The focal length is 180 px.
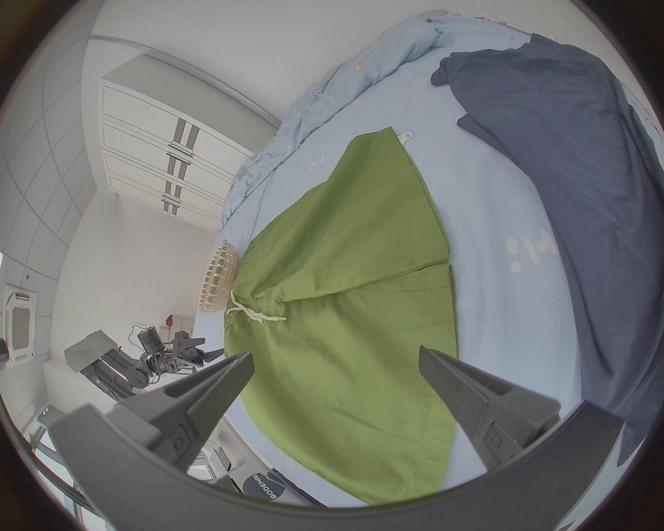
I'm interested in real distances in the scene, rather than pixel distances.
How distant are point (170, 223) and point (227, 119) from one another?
167.8 centimetres

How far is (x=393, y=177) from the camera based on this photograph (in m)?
0.230

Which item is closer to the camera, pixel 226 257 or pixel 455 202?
pixel 455 202

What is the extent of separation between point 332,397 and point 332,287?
13.6 centimetres

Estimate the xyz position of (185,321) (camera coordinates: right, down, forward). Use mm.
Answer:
(-2426, 921, 2396)

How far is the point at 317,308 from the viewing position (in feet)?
0.802

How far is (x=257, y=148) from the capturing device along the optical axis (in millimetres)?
1191

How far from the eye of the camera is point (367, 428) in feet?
0.472

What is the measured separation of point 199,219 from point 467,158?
2583 mm

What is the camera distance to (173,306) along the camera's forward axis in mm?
2373

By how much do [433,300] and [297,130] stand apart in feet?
2.264

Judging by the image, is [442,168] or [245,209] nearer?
[442,168]

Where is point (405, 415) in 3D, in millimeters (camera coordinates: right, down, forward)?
(68, 138, 128)

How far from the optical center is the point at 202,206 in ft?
5.582

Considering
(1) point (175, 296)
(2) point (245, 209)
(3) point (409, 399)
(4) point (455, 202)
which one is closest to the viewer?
(3) point (409, 399)

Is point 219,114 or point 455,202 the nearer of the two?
point 455,202

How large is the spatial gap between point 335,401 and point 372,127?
47.1cm

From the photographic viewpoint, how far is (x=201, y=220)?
76.36 inches

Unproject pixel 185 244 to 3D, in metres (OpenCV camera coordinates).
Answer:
(-2.155, -0.318, 2.188)

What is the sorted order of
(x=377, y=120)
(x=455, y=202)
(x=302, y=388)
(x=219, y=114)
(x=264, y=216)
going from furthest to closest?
1. (x=219, y=114)
2. (x=264, y=216)
3. (x=377, y=120)
4. (x=302, y=388)
5. (x=455, y=202)

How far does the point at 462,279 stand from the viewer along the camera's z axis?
142mm

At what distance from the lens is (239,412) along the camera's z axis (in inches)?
12.81

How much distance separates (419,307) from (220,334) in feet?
2.104
